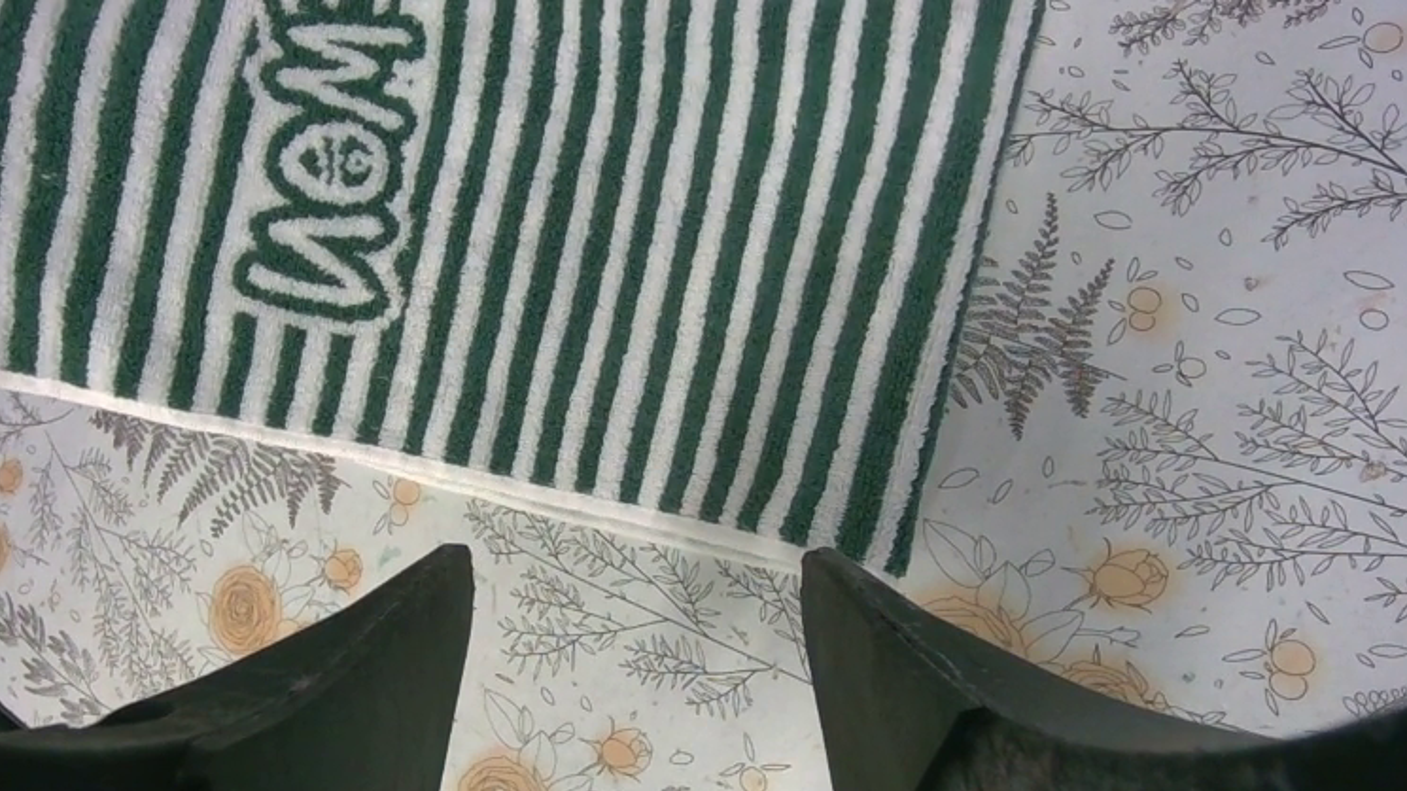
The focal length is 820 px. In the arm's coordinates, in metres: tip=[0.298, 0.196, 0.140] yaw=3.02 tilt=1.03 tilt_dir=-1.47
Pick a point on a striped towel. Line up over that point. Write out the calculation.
Striped towel: pixel (534, 250)
Going straight down, the gripper lands at: (780, 556)
Error right in the picture ~ -0.082 m
Error up in the picture ~ 0.109 m
Picture right, in the arm's axes = (cos(yaw), sin(yaw)) = (cos(3.02), sin(3.02)) = (-0.993, 0.121)
Picture up, in the arm's axes = (-sin(yaw), cos(yaw)) = (-0.121, -0.993)
Move = error right * picture right + error up * picture up = -0.082 * (-0.993, 0.121) + 0.109 * (-0.121, -0.993) = (0.068, -0.118) m
Goal = tip + move = (0.298, 0.196) + (0.068, -0.118) = (0.366, 0.078) m
Length of the move = sqrt(0.068**2 + (-0.118)**2) = 0.136 m
Lined up before moving (within 0.02 m)? 0.136 >= 0.02, so no
